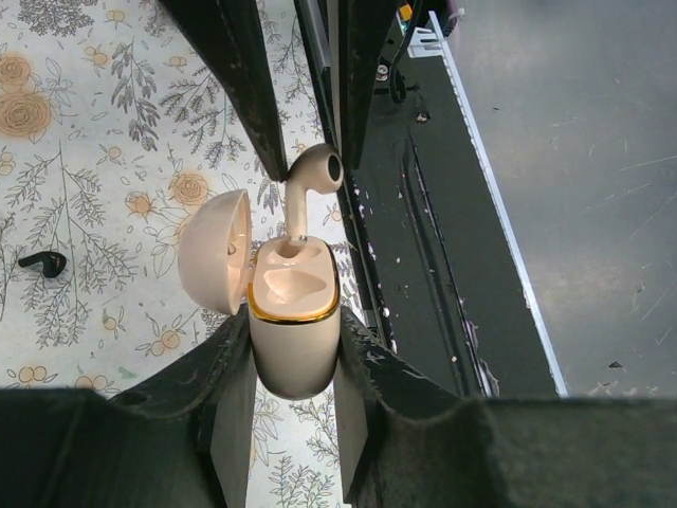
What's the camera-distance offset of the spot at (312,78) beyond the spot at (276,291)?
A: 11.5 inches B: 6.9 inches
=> A
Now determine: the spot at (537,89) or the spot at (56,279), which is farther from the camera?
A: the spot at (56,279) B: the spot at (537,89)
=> B
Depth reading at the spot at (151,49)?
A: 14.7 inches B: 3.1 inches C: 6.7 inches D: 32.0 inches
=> A
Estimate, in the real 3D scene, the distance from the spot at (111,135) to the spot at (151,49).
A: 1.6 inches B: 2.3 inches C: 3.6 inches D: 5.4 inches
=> C
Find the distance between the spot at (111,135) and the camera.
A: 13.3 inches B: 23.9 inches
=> A
